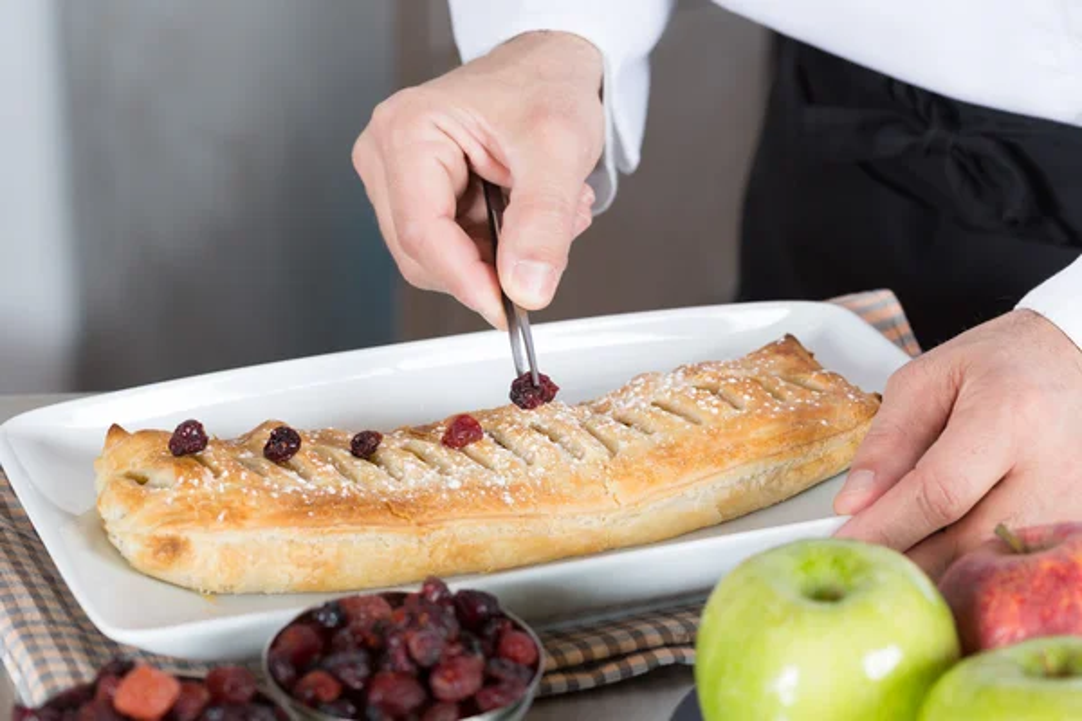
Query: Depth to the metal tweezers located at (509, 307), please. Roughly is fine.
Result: about 0.77 meters
